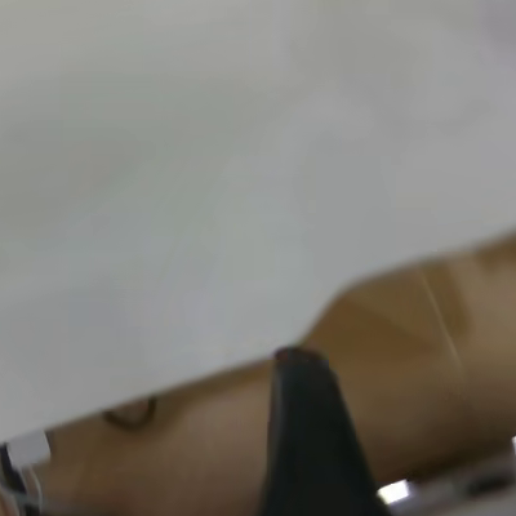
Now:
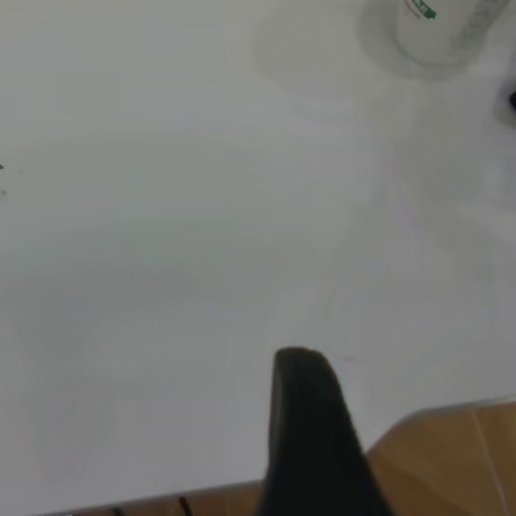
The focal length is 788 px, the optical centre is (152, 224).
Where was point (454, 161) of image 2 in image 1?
[372, 15]
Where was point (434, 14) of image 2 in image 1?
out of view
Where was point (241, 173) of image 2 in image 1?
[151, 57]
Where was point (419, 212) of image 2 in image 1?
[340, 76]
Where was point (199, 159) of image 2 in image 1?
[103, 47]
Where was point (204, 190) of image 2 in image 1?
[113, 81]
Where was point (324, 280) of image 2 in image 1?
[250, 163]
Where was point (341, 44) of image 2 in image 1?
out of view
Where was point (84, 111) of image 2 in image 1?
out of view
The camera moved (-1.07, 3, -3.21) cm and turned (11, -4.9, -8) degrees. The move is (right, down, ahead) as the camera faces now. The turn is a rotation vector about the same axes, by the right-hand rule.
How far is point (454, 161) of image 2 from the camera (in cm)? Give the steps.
Match in image 1: (372, 15)
Lens distortion: small
Without the rotation = (372, 15) rotated by (-11, 4.9, 8) degrees = (456, 204)
Disparity in y = 204 − 161 = 43 px
Pixels from centre = 204 − 224 = -20 px
Depth = (focal length × move down − pixels from centre × move ahead) / disparity = (788 × 3 − (-20) × (-3.21)) / 43 = (2364 − 64.2) / 43 = 2299.8 / 43 = 53.5 cm
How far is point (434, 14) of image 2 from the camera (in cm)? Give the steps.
Match in image 1: out of view, so can't triangulate
Depth ≈ 51.3 cm
